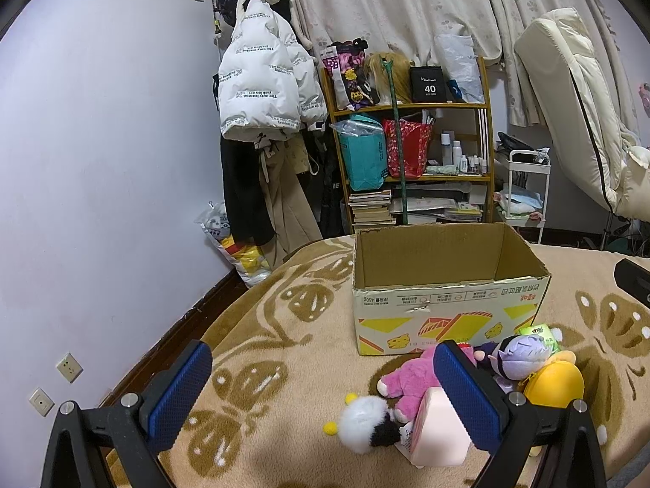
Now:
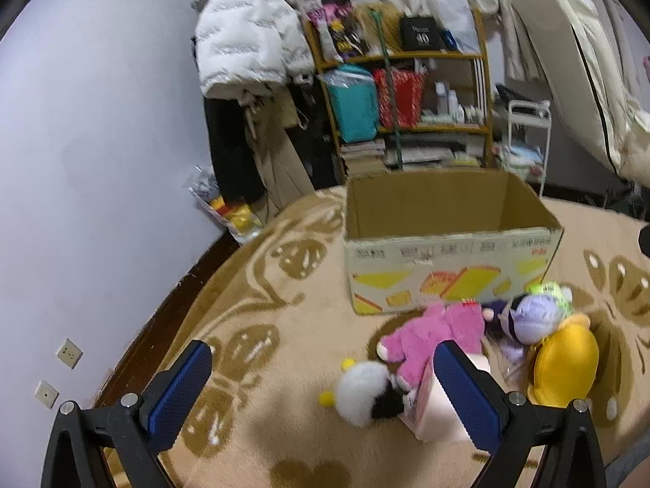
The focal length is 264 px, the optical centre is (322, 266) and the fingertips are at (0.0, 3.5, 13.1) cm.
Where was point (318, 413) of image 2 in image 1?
[322, 441]
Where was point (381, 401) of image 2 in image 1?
[380, 431]
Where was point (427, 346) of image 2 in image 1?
[423, 383]
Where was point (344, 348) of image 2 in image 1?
[348, 384]
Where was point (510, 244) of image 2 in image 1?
[500, 292]
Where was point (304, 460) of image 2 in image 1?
[307, 482]
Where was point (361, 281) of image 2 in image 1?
[365, 325]
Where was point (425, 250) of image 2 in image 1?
[423, 298]
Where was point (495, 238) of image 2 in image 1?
[486, 287]
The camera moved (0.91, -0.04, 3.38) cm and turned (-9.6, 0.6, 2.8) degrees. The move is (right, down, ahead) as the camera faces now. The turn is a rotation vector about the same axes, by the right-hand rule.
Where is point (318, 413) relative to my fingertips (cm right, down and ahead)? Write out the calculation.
Same point in image 1: (322, 441)
Lens distortion: too large to triangulate
Depth ≈ 23.4 cm
Right of the camera ≈ -0.4 cm
Down from the camera ≈ 14.7 cm
From the fingertips = (right, down, depth) − fingertips = (-0.4, 14.7, 23.4) − (0.0, 3.5, 13.1) = (-0.4, 11.2, 10.3) cm
Between the fingers? no
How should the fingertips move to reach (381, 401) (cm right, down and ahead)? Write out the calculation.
Same point in image 1: (380, 431)
Lens distortion: too large to triangulate
Depth ≈ 20.2 cm
Right of the camera ≈ 5.1 cm
Down from the camera ≈ 11.6 cm
From the fingertips = (right, down, depth) − fingertips = (5.1, 11.6, 20.2) − (0.0, 3.5, 13.1) = (5.1, 8.1, 7.1) cm
Between the fingers? no
